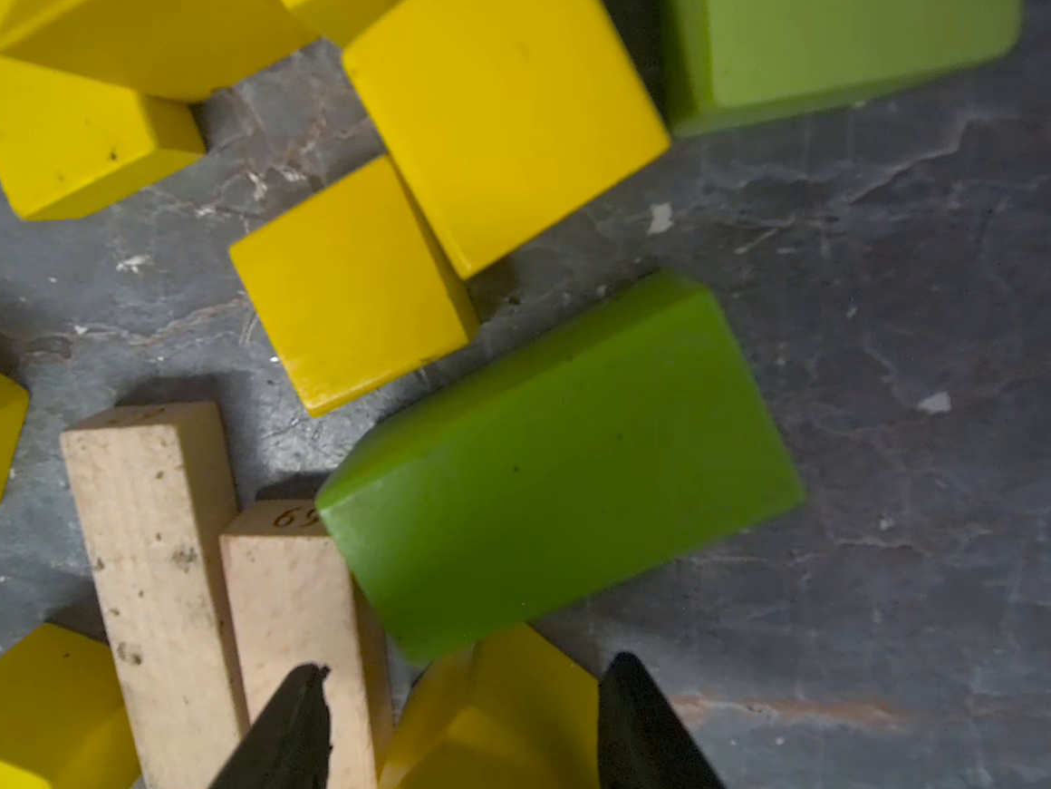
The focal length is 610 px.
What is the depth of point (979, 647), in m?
0.108
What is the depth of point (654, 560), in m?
0.084
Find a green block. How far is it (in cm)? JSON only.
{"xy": [601, 452], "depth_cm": 8.2}
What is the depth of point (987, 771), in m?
0.113
